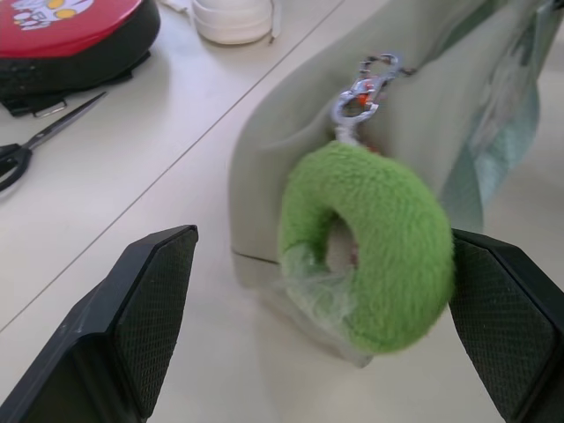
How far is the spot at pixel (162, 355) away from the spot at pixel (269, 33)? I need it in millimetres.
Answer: 485
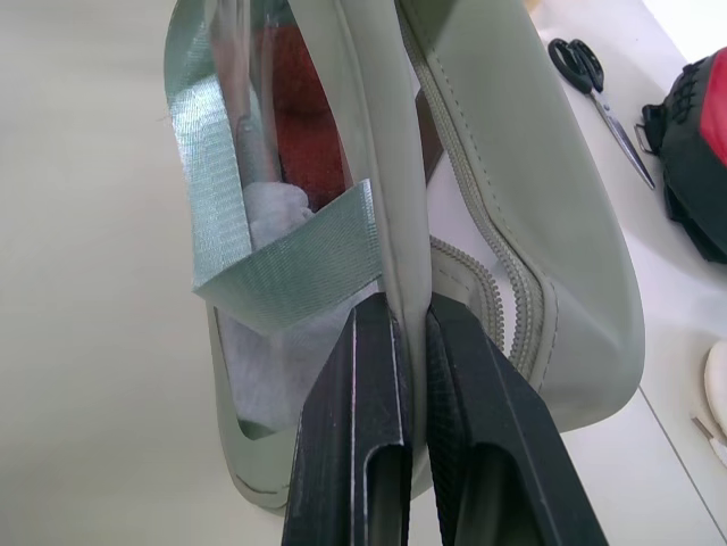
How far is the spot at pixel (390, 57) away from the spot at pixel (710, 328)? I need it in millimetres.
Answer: 399
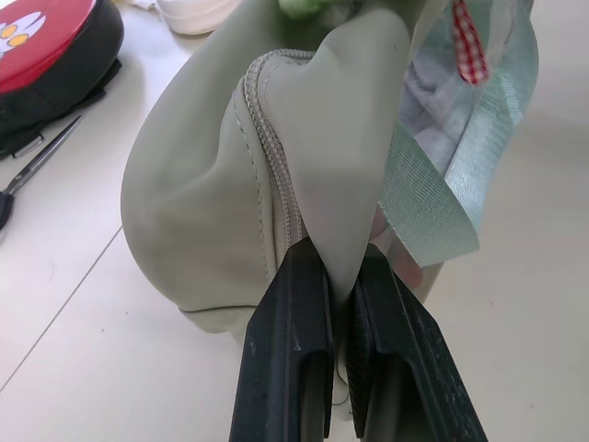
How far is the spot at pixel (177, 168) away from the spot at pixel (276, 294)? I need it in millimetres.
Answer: 56
